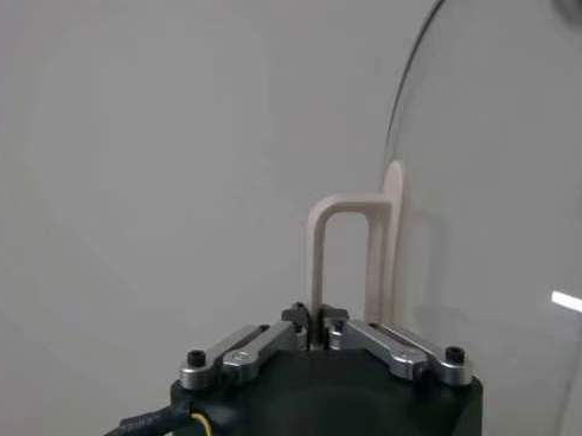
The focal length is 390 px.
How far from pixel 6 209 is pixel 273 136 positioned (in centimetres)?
39.8

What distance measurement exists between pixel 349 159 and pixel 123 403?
1.549 ft

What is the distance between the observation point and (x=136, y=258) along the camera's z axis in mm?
534

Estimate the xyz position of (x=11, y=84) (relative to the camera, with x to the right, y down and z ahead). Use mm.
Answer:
(-382, -182, 529)

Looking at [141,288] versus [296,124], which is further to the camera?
[141,288]

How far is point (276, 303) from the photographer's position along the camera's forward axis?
521 mm

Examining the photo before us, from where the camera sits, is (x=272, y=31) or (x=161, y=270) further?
(x=161, y=270)

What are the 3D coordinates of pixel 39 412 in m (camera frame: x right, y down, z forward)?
(-0.381, 0.295, 0.582)

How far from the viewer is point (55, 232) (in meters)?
0.548

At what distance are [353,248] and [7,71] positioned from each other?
524mm

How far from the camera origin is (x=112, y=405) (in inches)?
22.22

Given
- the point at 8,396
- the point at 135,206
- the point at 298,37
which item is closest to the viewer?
the point at 298,37

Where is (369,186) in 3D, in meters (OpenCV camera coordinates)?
(0.098, -0.039, 0.491)

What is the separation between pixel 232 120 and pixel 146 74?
0.129 metres

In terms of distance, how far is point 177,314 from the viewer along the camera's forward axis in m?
0.536

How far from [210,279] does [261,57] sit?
11.56 inches

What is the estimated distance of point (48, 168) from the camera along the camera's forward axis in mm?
537

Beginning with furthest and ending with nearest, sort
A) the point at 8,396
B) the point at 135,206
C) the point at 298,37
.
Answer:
the point at 8,396
the point at 135,206
the point at 298,37

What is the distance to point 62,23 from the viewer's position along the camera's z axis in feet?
1.677

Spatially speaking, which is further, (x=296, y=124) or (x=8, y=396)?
(x=8, y=396)

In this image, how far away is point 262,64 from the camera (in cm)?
48.7

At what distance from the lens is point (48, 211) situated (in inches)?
21.45

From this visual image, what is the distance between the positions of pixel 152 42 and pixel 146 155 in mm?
144
